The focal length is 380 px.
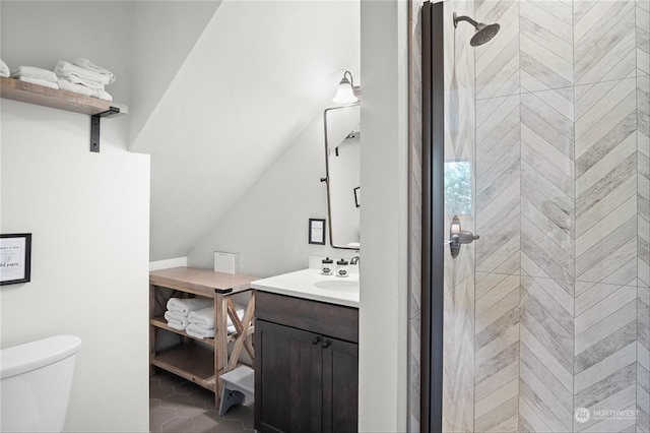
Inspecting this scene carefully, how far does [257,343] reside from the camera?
6.52ft

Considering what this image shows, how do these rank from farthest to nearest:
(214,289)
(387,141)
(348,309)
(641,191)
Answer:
(214,289) > (348,309) > (641,191) > (387,141)

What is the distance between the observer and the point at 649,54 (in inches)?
49.1

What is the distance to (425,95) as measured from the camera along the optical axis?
111 cm

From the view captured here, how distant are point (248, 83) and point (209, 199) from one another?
1008 millimetres

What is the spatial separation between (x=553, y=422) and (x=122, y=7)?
269 centimetres

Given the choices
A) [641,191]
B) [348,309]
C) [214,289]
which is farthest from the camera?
[214,289]

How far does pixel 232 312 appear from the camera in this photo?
8.20ft

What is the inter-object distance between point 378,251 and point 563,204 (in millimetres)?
803

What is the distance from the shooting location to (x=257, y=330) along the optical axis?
1.98m

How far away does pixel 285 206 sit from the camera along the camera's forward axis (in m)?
2.63

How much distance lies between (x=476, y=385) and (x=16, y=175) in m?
2.06

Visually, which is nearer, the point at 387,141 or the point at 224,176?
the point at 387,141

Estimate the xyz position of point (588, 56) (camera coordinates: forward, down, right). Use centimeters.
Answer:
(136, -57, 94)

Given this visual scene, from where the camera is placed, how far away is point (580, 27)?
1.38 meters

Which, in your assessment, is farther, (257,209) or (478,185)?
(257,209)

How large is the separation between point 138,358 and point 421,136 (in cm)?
179

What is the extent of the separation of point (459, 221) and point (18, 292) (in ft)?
5.69

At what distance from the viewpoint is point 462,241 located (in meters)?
1.35

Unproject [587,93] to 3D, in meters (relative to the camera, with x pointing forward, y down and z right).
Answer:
(1.37, -0.44, 0.94)

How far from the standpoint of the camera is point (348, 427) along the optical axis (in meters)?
1.63

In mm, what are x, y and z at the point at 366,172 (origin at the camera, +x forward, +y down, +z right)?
(1124, -130, 121)

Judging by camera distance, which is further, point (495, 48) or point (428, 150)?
point (495, 48)
